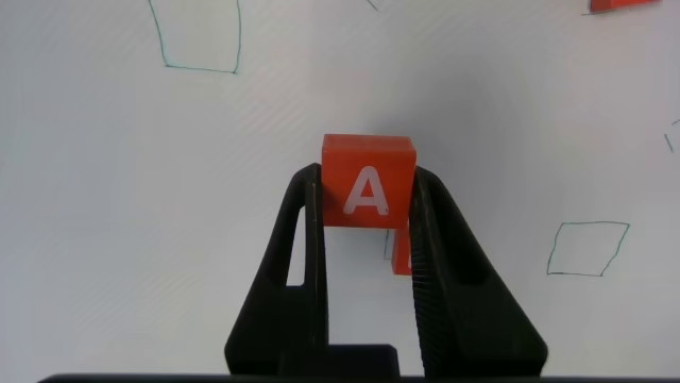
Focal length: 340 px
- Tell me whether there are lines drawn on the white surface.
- Yes, there are thin hand-drawn lines on it.
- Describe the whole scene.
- Two black gripper fingers reach in from the bottom and hold a red-orange block with a white letter on it. Below is a white surface with thin, dark, hand-drawn four-sided outlines and short lines. Other red-orange pieces are partly visible, one behind the gripper and one at the top right.
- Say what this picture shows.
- A black gripper holds a red-orange block marked with a white letter A above a white surface with hand-drawn outlines.
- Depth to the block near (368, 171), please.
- ~112 mm
